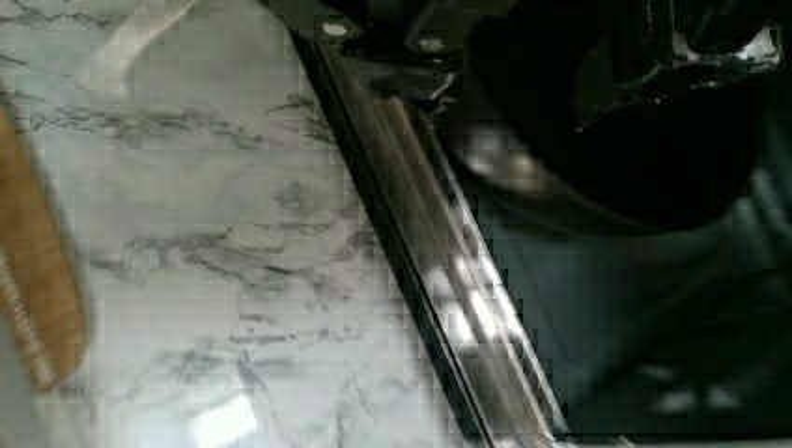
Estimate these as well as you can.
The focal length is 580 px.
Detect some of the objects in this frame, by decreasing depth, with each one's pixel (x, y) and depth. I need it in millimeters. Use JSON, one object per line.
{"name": "black glass stovetop", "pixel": [686, 335], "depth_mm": 283}
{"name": "wooden cutting board", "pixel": [40, 303], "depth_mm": 191}

